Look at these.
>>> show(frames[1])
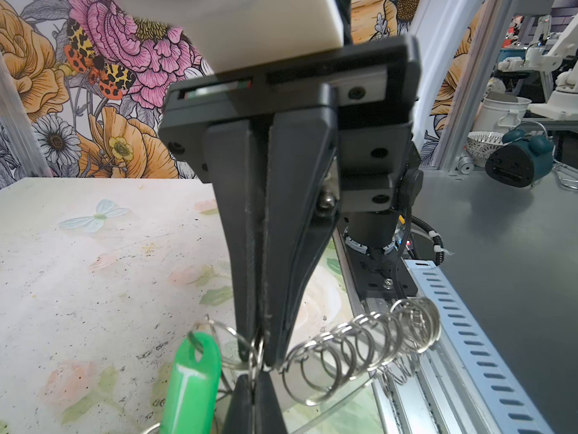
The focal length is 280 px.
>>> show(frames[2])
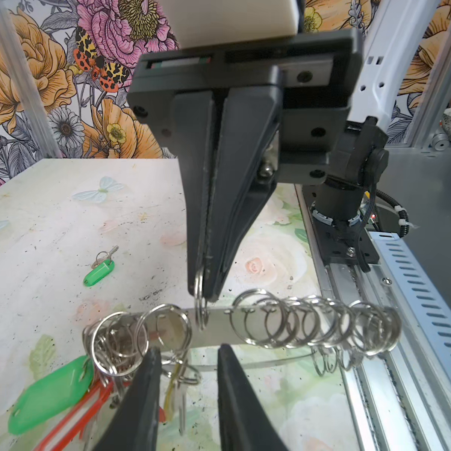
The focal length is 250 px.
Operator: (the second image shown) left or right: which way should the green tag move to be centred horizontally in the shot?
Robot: right
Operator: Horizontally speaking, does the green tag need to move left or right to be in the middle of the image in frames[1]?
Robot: right
